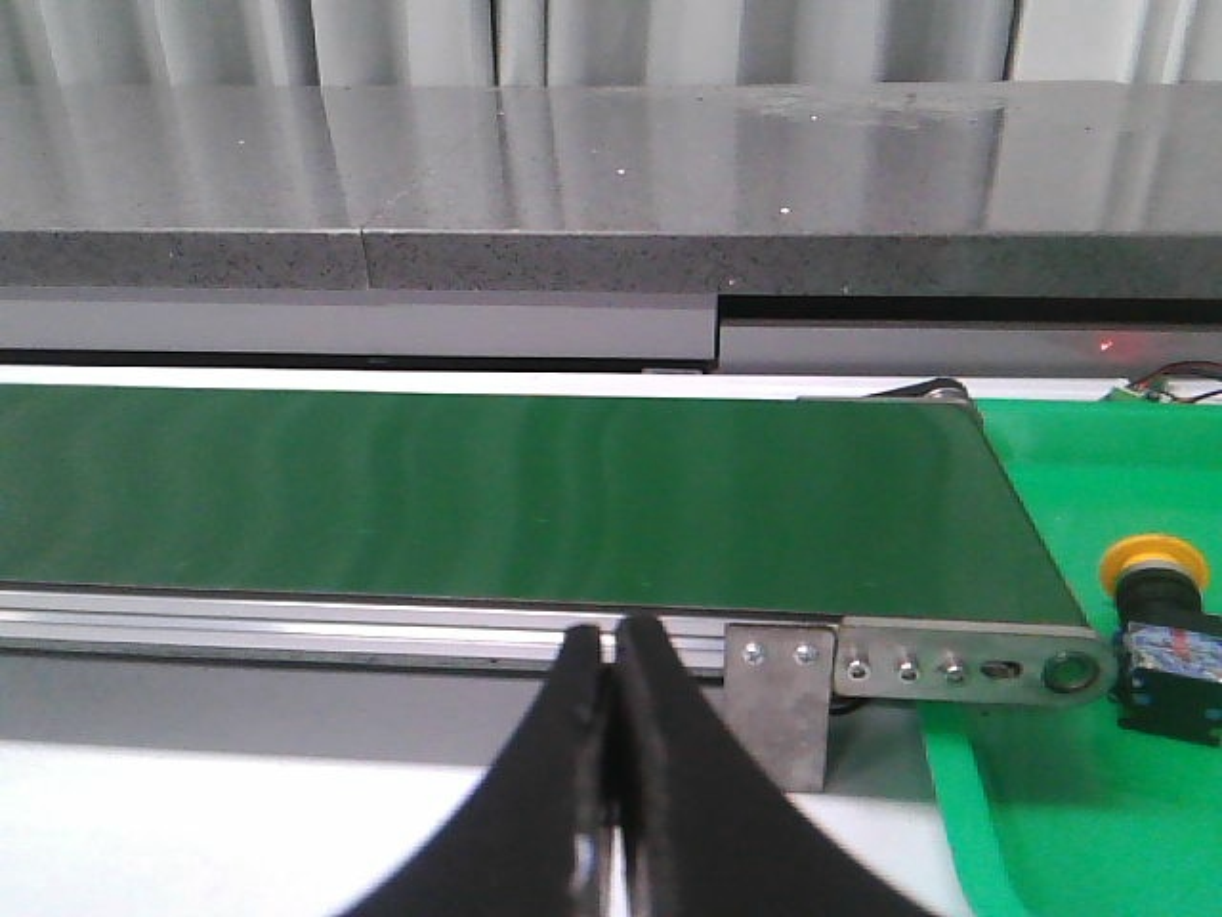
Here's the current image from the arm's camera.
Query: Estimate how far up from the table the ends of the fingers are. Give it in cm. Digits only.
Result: 17.4
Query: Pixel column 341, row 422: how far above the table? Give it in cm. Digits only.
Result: 6.8
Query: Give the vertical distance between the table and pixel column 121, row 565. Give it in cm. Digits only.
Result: 6.8
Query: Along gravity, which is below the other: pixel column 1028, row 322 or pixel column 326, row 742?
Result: pixel column 326, row 742
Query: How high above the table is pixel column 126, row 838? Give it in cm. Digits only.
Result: 0.0
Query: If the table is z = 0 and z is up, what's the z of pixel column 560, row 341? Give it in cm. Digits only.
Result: 1.7
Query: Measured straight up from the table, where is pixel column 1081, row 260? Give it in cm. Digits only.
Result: 7.8
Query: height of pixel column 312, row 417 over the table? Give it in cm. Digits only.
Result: 6.8
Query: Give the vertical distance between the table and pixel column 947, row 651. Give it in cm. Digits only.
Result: 6.4
